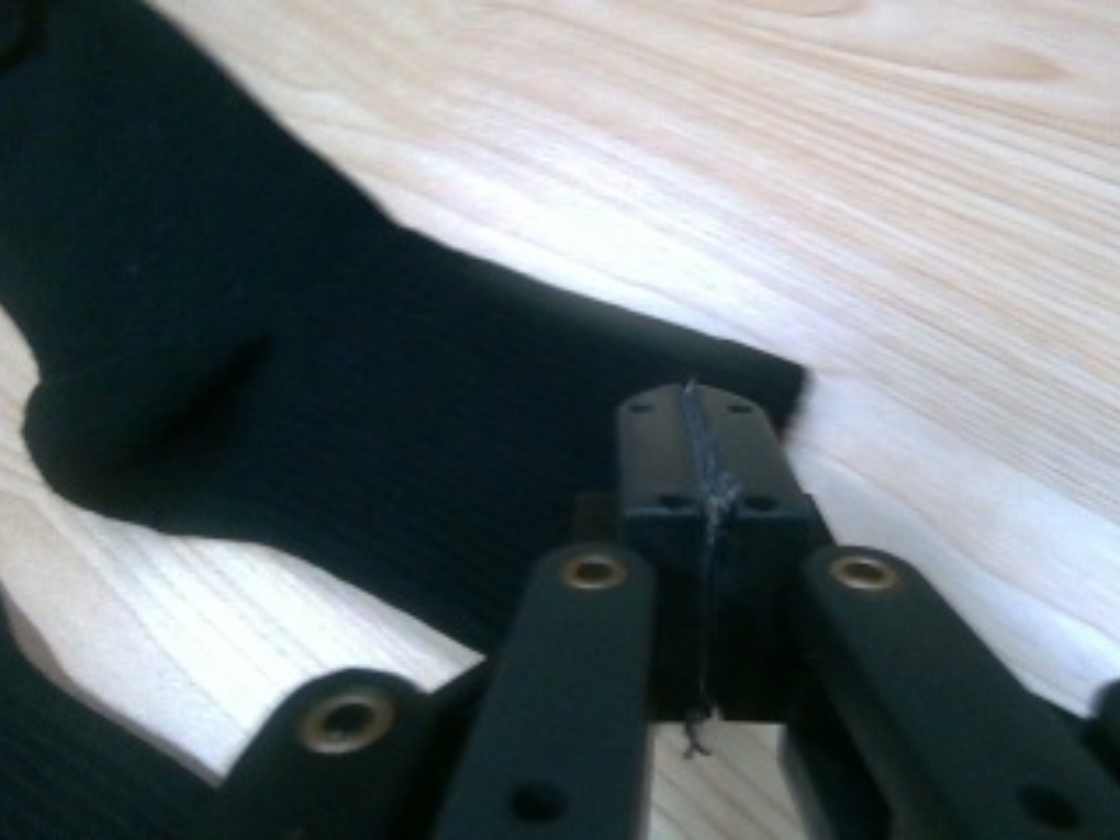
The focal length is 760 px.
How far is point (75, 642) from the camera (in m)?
0.149
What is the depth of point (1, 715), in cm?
14.1
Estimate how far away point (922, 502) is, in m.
0.138
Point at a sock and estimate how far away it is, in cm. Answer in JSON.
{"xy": [327, 393], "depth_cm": 16.3}
